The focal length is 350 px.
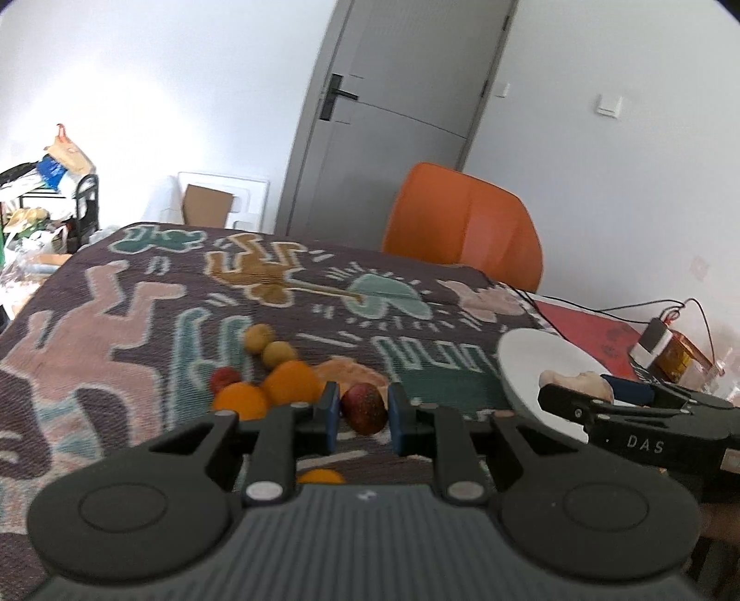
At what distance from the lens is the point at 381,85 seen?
4.638 feet

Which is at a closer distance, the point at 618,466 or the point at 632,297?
the point at 618,466

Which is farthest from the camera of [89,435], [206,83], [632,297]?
[206,83]

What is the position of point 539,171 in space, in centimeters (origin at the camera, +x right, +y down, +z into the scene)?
(70.8, -56.2, 119.9)

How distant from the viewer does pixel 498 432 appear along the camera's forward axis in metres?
0.086

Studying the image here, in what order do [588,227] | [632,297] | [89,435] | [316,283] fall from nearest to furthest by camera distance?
[89,435] < [316,283] < [632,297] < [588,227]

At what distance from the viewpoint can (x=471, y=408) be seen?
30.2 centimetres

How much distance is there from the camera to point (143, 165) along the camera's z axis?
134.6 centimetres

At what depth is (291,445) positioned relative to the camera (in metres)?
0.078

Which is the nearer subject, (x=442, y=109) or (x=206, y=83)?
(x=206, y=83)

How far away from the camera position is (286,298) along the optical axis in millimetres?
369

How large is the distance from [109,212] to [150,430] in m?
1.820

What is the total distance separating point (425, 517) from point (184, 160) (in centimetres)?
178.9

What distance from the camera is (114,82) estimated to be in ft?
3.470

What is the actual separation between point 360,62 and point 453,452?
1.734 metres

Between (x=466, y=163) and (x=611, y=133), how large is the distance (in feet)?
3.082

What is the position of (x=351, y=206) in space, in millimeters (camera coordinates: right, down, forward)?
(-73, -529, 1737)

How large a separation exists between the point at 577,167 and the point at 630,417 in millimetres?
1206

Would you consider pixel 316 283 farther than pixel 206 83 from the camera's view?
No

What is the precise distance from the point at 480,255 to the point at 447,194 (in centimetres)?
19.4

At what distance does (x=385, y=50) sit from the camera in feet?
4.297

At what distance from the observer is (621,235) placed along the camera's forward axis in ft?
2.731

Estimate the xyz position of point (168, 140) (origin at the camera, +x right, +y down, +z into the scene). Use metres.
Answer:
(-0.956, -0.814, 1.323)
